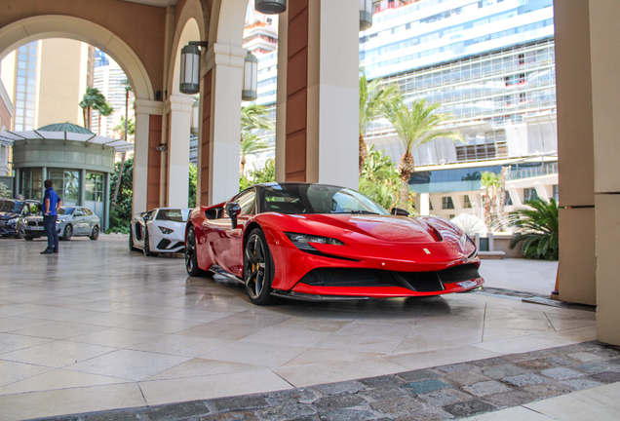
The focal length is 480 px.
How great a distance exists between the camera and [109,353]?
2637 millimetres

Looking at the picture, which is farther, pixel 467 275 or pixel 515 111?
pixel 515 111

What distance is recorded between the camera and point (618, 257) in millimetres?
2732

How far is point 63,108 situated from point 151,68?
6609cm

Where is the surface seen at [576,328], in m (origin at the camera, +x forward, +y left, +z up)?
(3.25, -1.79, -0.80)

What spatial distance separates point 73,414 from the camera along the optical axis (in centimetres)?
175

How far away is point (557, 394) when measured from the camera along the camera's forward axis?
6.63ft

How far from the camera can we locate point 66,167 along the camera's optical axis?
85.5 feet

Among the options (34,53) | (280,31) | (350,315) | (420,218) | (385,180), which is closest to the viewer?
(350,315)

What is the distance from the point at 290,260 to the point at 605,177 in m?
2.12

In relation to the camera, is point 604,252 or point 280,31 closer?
point 604,252

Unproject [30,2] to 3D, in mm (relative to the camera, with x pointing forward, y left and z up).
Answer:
(15773, 9109, 6788)

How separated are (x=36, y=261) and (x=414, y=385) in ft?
27.7

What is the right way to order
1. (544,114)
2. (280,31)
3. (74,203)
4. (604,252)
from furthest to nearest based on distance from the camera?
(544,114) → (74,203) → (280,31) → (604,252)

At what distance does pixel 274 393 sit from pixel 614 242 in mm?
2102

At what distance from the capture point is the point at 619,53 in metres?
2.76

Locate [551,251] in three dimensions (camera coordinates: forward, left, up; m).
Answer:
(11.40, -5.69, -0.98)

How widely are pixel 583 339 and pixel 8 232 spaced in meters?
20.3

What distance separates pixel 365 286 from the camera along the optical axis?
3480mm

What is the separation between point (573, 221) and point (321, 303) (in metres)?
2.39

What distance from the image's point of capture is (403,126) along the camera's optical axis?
26.5 m

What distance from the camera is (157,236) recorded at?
10141 millimetres

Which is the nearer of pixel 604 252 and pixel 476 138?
pixel 604 252
